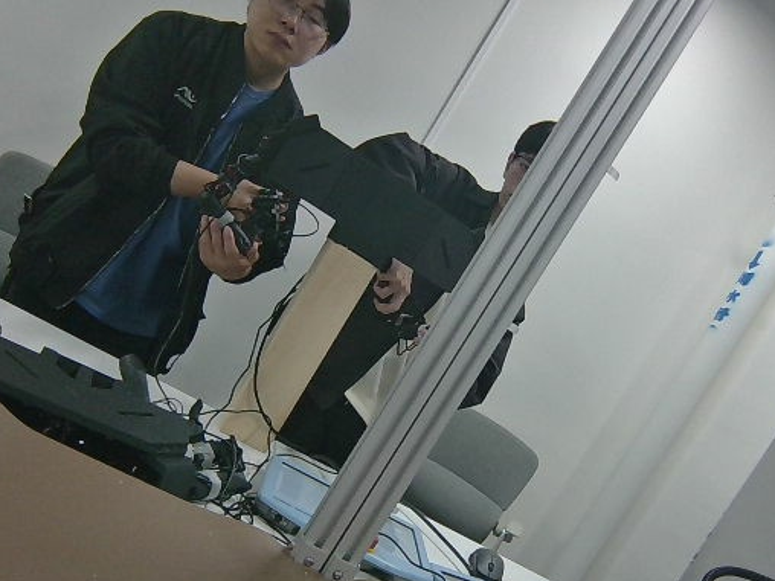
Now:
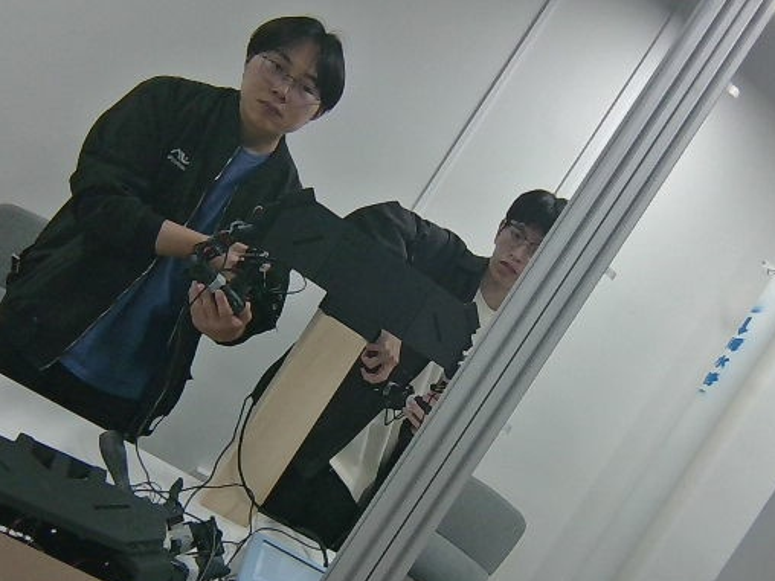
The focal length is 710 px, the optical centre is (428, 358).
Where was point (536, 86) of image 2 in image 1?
[542, 18]
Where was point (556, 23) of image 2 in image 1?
out of view
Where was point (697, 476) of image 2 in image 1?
[708, 410]
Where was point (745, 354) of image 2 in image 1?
[756, 288]
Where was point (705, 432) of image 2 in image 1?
[716, 366]
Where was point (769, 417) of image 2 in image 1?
out of view
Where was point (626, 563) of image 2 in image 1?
[637, 497]
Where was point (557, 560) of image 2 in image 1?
[570, 497]
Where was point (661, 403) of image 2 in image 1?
[672, 340]
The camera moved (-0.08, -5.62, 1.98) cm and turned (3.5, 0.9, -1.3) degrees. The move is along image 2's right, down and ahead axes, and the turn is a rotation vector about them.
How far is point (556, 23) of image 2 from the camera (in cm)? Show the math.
Same point in image 1: out of view, so can't triangulate
Estimated depth ≈ 253.3 cm
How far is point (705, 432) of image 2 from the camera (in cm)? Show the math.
Same point in image 1: (716, 366)
Lens distortion: small
With the camera's turn undone = (716, 366) rotated by (-3.5, -0.9, 1.3) degrees = (703, 416)
Disparity in y = 416 - 432 = -16 px
Pixels from centre = 416 - 358 = 58 px
Depth = (focal length * move down - pixels from centre * move ahead) / disparity = (710 * (-5.62) - 58 * 1.98) / (-16) = (-3990.2 - 114.84) / (-16) = -4105.04 / (-16) = 256.6 cm
